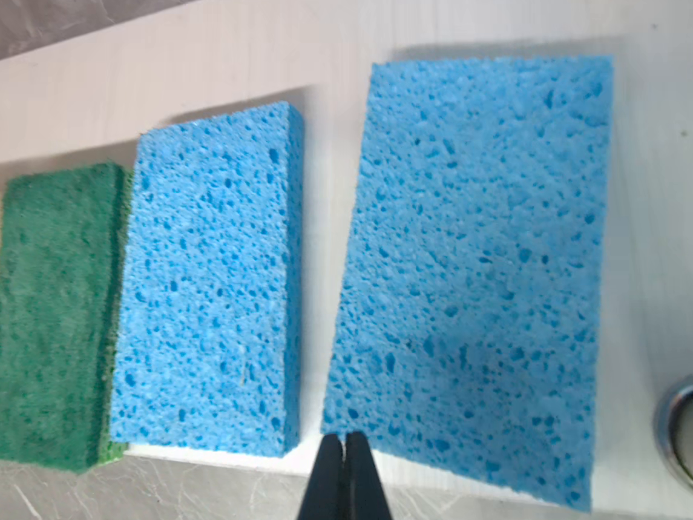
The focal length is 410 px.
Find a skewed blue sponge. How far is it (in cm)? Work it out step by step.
Location: (468, 316)
Endpoints: (345, 270), (599, 284)
Size in pixels = sqrt((599 - 345)^2 + (284 - 270)^2) = 254 px
True size ≈ 7.8 cm
Distance from the camera = focal length * true size / size in pixels = 410 * 7.8 / 254 = 12.6 cm
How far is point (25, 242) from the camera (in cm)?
19.4
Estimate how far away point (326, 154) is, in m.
0.167
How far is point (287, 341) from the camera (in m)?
0.151
